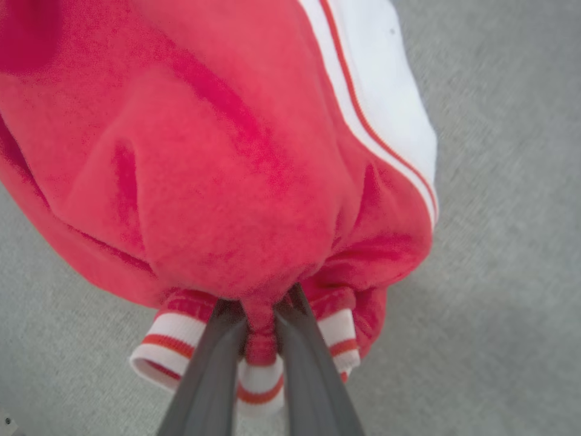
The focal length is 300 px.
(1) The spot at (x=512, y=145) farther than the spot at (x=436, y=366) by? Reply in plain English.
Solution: In this image, the spot at (x=512, y=145) is behind the spot at (x=436, y=366) by roughly 2.3 cm.
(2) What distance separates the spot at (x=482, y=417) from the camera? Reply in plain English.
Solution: Seen from the camera, the spot at (x=482, y=417) lies at a depth of 12.5 cm.
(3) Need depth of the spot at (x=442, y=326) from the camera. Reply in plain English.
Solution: The depth of the spot at (x=442, y=326) is 13.3 cm.
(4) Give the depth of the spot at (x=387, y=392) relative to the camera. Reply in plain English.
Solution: The camera's distance to the spot at (x=387, y=392) comes out to 12.8 cm.
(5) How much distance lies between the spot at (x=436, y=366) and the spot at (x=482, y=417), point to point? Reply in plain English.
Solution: The spot at (x=436, y=366) and the spot at (x=482, y=417) are 2.7 cm apart.
